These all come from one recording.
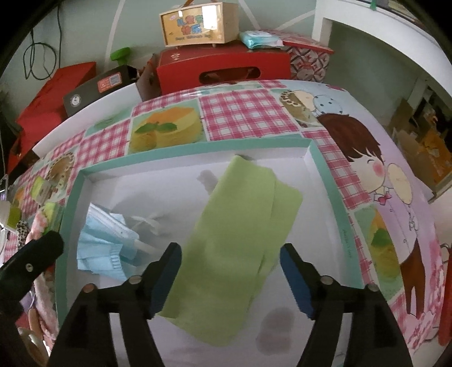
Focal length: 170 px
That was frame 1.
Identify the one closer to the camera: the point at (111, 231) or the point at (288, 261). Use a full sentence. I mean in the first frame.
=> Comparing how far the point at (111, 231) and the point at (288, 261) are from the camera, the nearer is the point at (288, 261).
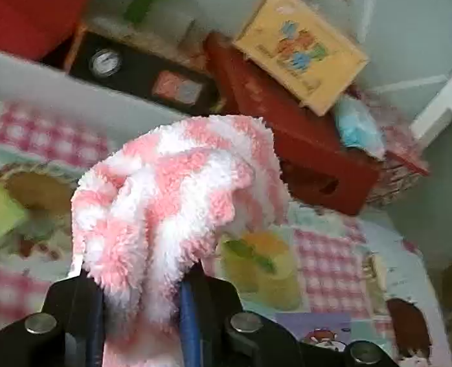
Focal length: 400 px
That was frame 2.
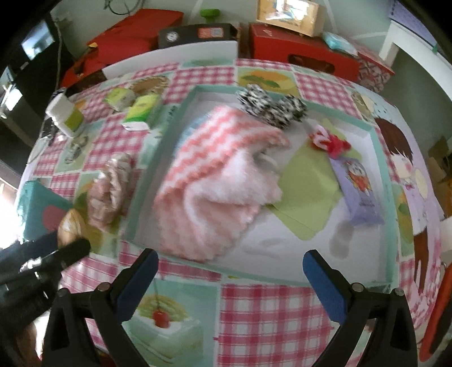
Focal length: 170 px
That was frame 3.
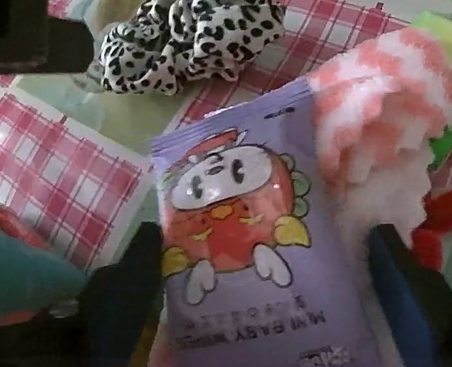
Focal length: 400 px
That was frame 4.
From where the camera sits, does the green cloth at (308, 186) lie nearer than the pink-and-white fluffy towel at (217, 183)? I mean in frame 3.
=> no
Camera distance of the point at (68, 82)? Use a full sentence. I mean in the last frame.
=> Seen from the camera, the point at (68, 82) lies at a depth of 20.7 cm.
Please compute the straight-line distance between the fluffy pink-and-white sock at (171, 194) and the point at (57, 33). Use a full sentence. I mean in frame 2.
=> Measured point to point, the fluffy pink-and-white sock at (171, 194) and the point at (57, 33) are 35.5 cm apart.
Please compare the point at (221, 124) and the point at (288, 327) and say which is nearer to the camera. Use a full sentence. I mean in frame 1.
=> Weighing the point at (221, 124) against the point at (288, 327) for camera distance, the nearer is the point at (288, 327).
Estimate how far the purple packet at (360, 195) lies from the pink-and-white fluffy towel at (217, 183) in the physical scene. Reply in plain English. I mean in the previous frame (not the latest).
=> Straight-line distance, the pink-and-white fluffy towel at (217, 183) to the purple packet at (360, 195): 15.6 cm.
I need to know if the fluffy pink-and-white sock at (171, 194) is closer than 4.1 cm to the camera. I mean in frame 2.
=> no
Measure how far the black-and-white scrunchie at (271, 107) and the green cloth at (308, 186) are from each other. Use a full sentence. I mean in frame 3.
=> The distance separating the black-and-white scrunchie at (271, 107) and the green cloth at (308, 186) is roughly 9.9 cm.
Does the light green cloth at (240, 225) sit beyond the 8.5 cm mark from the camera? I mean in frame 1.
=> yes
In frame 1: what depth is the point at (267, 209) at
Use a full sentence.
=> The distance between the lens and the point at (267, 209) is 15.8 cm.
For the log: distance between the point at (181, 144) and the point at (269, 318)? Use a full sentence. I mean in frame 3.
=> Measured point to point, the point at (181, 144) and the point at (269, 318) are 20.6 cm apart.
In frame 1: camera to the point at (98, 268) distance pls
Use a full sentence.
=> Judging by eye, the point at (98, 268) is 11.4 cm from the camera.
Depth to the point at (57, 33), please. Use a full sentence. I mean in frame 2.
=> The range from the camera to the point at (57, 33) is 37.1 cm.
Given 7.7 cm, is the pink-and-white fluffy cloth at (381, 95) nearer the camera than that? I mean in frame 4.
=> no
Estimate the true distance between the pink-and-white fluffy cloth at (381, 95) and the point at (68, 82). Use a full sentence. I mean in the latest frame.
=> The 3D distance between the pink-and-white fluffy cloth at (381, 95) and the point at (68, 82) comes to 16.7 cm.
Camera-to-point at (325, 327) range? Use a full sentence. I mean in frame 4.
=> The estimated depth of the point at (325, 327) from the camera is 9.4 cm.
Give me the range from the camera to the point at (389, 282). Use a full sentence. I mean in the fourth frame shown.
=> In camera coordinates, the point at (389, 282) has a depth of 9.4 cm.
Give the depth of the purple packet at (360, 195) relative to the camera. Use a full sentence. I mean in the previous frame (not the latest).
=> Looking through the camera, the purple packet at (360, 195) is about 15.2 cm away.
